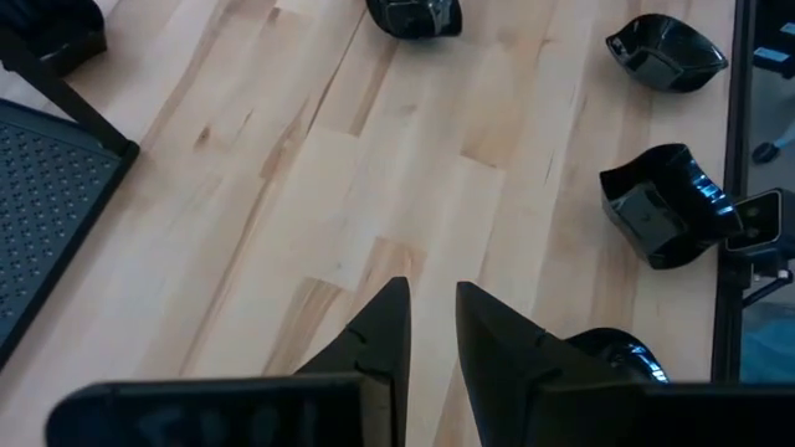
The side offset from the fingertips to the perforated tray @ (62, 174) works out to 28.7cm left.
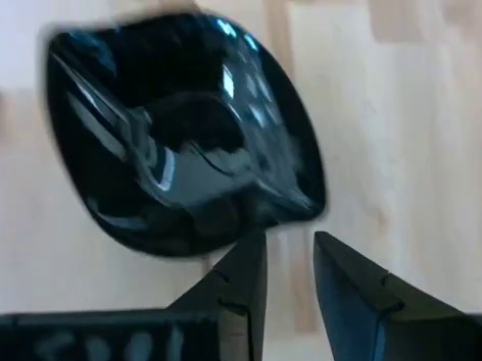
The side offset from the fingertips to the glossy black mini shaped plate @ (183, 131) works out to 4.0cm left.
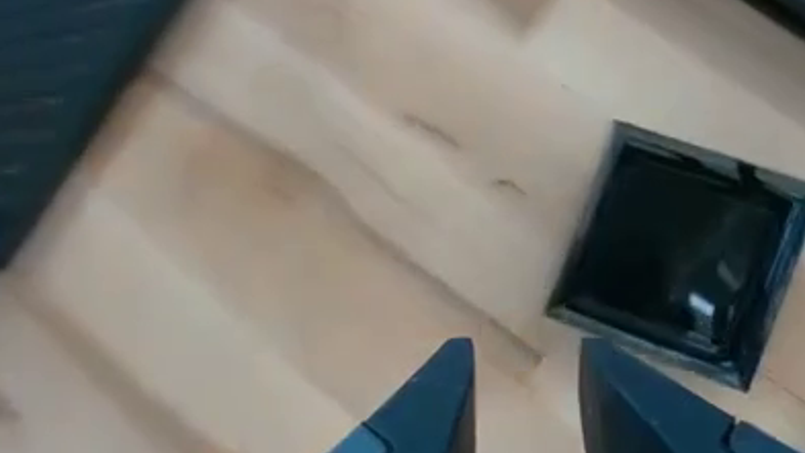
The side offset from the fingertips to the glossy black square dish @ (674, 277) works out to 4.9cm right.
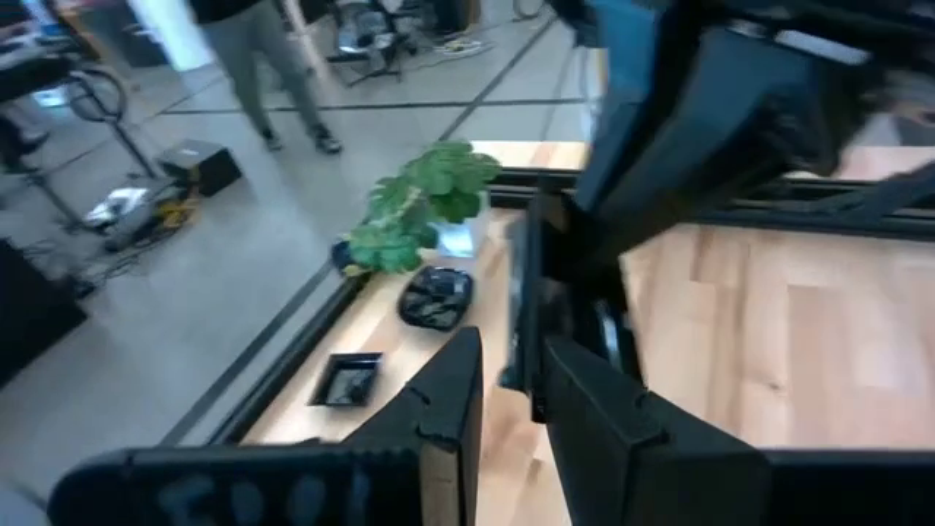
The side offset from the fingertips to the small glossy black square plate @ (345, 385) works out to 13.6cm left.
